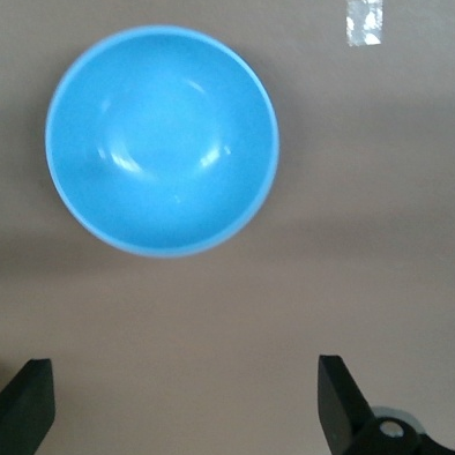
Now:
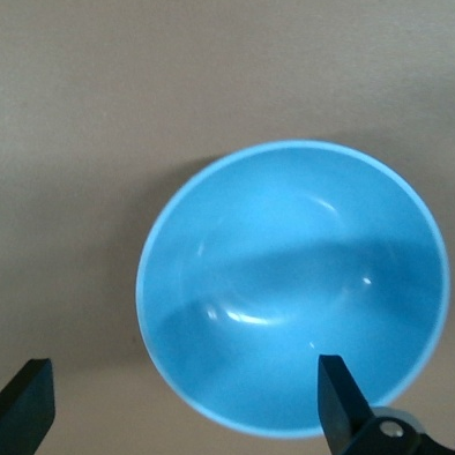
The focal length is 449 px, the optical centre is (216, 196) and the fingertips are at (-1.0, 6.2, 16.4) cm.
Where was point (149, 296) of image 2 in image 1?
[57, 137]
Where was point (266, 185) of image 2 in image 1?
[158, 63]
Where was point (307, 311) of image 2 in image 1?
[175, 172]
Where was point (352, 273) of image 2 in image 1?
[212, 148]
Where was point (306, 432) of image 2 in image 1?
[162, 252]
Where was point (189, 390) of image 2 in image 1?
[82, 212]
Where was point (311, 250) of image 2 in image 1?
[184, 124]
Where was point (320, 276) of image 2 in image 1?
[188, 146]
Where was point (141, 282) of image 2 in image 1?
[51, 123]
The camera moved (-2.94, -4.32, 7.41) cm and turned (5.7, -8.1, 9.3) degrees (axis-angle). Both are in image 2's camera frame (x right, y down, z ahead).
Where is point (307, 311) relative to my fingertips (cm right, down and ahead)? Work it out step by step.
In image 1: (175, 172)
Lens distortion: small
With the camera's turn undone = (175, 172) rotated by (-5.7, 8.1, -9.3) degrees = (239, 218)
Shift in y = 218 - 311 = -93 px
Pixels from centre = 218 - 196 = 22 px
Depth = (focal length · move down - pixels from centre · move ahead) / shift = (449 · (-4.32) - 22 · 7.41) / (-93) = (-1939.68 - 163.02) / (-93) = -2102.7 / (-93) = 22.6 cm
Right of the camera = (x - centre x) · depth / focal length = (307 - 216) · 22.6 / 449 = 4.6 cm
Down from the camera = (y - centre y) · depth / focal length = (311 - 196) · 22.6 / 449 = 5.8 cm
From the fingertips = (right, down, depth) - fingertips = (4.6, 5.8, 22.6) - (-1.0, 6.2, 16.4) = (5.6, -0.4, 6.2) cm
Between the fingers? no
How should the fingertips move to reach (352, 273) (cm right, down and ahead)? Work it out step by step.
In image 1: (212, 148)
Lens distortion: small
With the camera's turn undone = (212, 148) rotated by (-5.7, 8.1, -9.3) degrees = (271, 189)
Shift in y = 189 - 273 = -84 px
Pixels from centre = 189 - 196 = -7 px
Depth = (focal length · move down - pixels from centre · move ahead) / shift = (449 · (-4.32) - (-7) · 7.41) / (-84) = (-1939.68 - (-51.87)) / (-84) = -1887.81 / (-84) = 22.5 cm
Right of the camera = (x - centre x) · depth / focal length = (352 - 216) · 22.5 / 449 = 6.8 cm
Down from the camera = (y - centre y) · depth / focal length = (273 - 196) · 22.5 / 449 = 3.9 cm
From the fingertips = (right, down, depth) - fingertips = (6.8, 3.9, 22.5) - (-1.0, 6.2, 16.4) = (7.8, -2.3, 6.1) cm
Between the fingers? no
